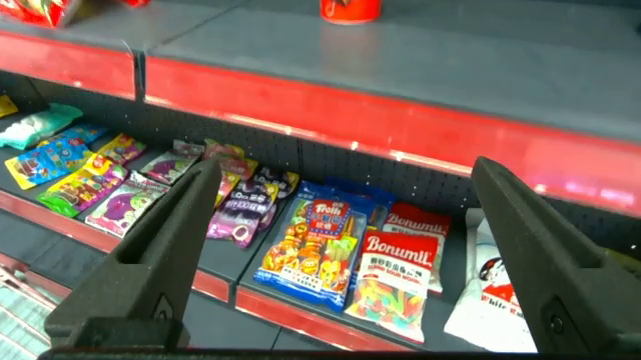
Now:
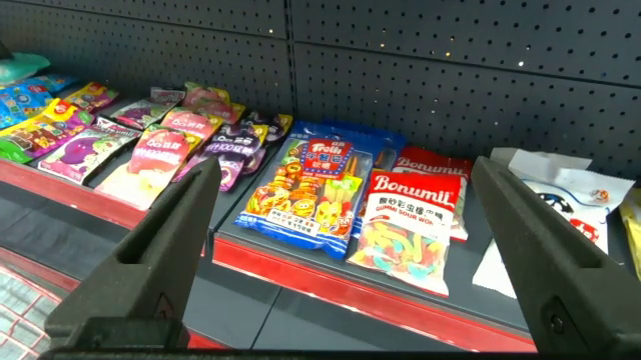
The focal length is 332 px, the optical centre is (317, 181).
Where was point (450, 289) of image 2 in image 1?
[425, 336]
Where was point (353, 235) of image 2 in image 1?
[349, 289]
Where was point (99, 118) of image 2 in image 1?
[132, 173]
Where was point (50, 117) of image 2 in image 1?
[90, 171]
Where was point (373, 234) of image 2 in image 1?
[365, 289]
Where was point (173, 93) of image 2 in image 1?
[194, 146]
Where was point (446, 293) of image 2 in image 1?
[422, 340]
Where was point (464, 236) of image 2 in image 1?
[439, 289]
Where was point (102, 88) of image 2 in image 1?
[131, 140]
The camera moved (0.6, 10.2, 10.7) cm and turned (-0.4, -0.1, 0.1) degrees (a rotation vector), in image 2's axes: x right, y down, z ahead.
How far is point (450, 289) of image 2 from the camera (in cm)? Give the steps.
Same point in image 1: (425, 336)
Lens distortion: small
With the camera's turn undone = (425, 336) rotated by (0.4, 0.1, -0.1) degrees = (426, 333)
Disparity in y = 333 - 289 = 44 px
Pixels from centre = 333 - 181 = 152 px
Depth = (focal length * move down - pixels from centre * move ahead) / disparity = (332 * 10.2 - 152 * 10.7) / 44 = (3386.4 - 1626.4) / 44 = 1760 / 44 = 40.0 cm
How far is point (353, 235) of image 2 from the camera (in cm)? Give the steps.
Same point in image 1: (349, 289)
Lens distortion: small
With the camera's turn undone = (349, 289) rotated by (0.4, 0.1, -0.1) degrees = (350, 286)
Disparity in y = 286 - 235 = 51 px
Pixels from centre = 286 - 181 = 105 px
Depth = (focal length * move down - pixels from centre * move ahead) / disparity = (332 * 10.2 - 105 * 10.7) / 51 = (3386.4 - 1123.5) / 51 = 2262.9 / 51 = 44.4 cm
